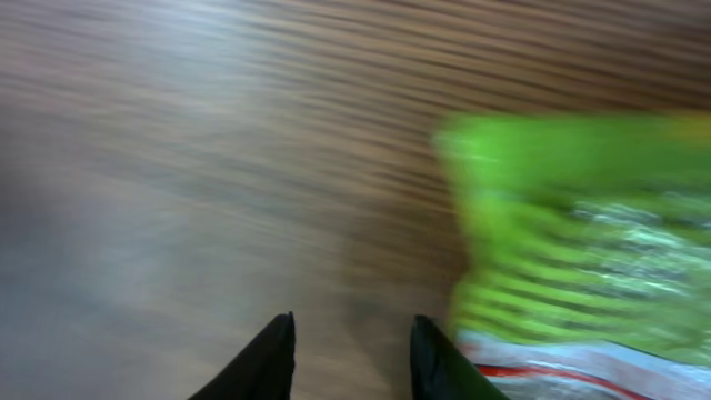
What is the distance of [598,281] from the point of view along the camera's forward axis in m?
0.097

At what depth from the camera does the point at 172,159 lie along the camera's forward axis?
0.379 ft

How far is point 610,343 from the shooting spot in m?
0.102

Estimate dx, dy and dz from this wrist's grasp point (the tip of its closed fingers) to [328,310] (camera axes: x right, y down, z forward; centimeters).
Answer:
(-0.8, 0.2, 2.5)

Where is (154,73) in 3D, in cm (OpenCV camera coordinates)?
(-6.0, -3.8, 10.8)

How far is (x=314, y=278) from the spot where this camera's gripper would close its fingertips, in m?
0.027

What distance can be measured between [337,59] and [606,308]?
0.331 ft

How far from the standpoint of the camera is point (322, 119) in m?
0.102

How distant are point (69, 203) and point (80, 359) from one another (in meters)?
0.072

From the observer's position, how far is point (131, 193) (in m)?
0.123

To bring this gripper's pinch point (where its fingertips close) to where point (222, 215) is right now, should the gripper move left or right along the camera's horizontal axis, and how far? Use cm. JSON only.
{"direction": "left", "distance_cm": 4.2}

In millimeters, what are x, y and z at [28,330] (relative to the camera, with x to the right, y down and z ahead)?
(-140, 57, 154)

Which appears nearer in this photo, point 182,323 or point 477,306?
point 477,306

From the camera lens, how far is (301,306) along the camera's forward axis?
122 mm

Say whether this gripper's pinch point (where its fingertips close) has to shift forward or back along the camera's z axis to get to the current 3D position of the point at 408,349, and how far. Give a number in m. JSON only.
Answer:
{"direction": "forward", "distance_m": 0.023}

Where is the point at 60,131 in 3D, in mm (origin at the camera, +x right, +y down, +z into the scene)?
(-99, -23, 121)

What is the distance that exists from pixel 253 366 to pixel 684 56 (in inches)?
4.47

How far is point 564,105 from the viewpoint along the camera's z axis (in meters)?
0.089

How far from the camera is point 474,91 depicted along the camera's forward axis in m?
0.092

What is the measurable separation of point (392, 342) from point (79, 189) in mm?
122

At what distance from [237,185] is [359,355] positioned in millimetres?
70

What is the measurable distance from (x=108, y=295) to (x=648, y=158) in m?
0.181

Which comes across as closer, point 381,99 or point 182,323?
point 381,99

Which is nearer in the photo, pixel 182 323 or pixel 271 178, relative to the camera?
pixel 271 178

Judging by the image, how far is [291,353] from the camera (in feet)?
0.298

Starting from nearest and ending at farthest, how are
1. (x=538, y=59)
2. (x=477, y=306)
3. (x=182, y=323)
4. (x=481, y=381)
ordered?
(x=481, y=381) < (x=538, y=59) < (x=477, y=306) < (x=182, y=323)

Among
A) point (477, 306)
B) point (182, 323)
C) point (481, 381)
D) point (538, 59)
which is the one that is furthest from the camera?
point (182, 323)
